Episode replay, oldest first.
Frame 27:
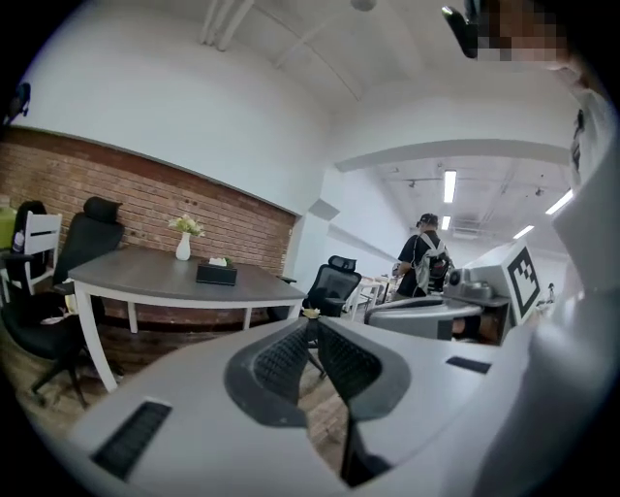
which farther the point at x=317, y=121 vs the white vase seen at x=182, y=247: point at x=317, y=121
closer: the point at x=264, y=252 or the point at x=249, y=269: point at x=249, y=269
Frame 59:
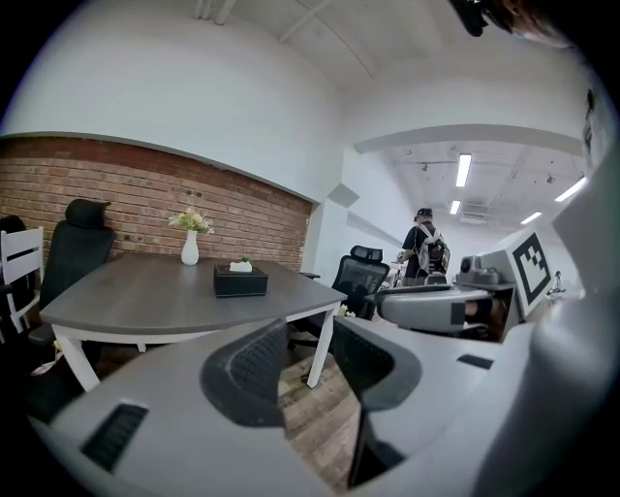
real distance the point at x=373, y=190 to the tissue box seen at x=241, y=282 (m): 2.48
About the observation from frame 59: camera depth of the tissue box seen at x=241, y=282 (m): 0.53
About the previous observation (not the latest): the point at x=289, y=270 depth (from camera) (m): 1.66
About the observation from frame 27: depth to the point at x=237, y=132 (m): 1.03
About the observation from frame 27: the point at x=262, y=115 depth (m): 1.14
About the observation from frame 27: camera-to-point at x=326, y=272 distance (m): 1.70
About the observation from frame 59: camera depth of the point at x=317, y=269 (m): 1.53
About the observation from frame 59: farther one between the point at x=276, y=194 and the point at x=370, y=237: point at x=370, y=237
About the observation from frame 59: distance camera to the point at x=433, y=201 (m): 4.02
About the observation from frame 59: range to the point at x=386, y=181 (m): 2.68
